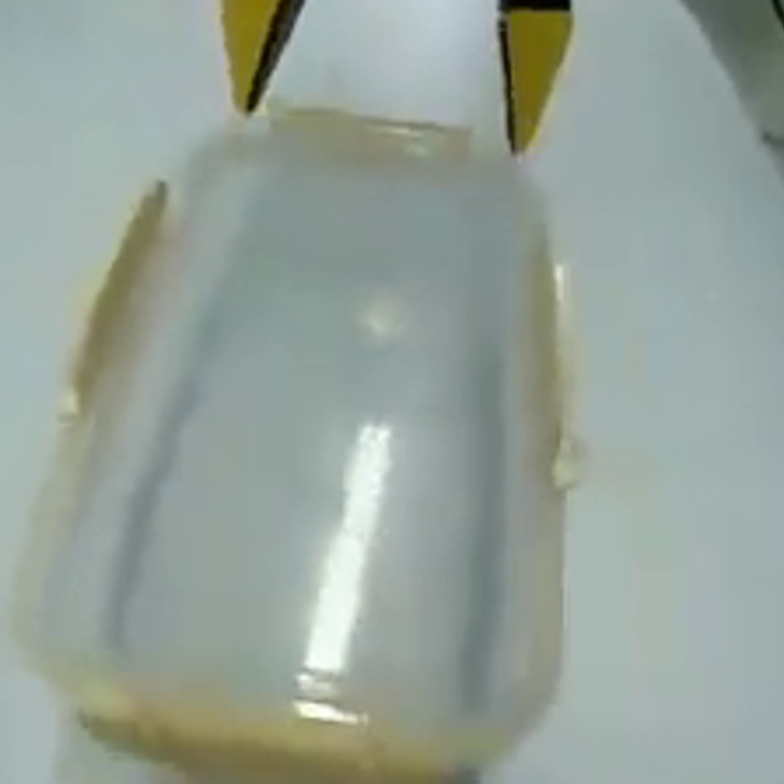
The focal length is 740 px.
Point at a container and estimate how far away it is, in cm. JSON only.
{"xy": [292, 572], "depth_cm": 21.9}
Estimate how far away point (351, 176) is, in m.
0.310
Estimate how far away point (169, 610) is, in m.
0.212
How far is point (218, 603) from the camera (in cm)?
21.3
